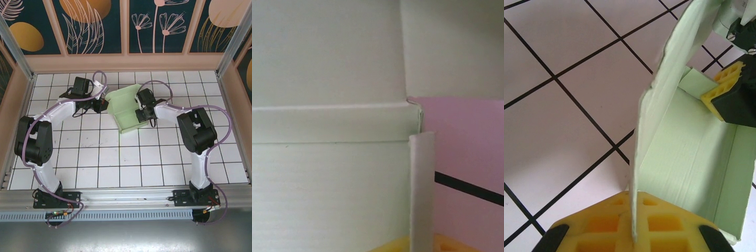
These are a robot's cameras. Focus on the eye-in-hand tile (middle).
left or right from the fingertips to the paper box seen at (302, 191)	left
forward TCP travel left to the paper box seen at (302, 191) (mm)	23
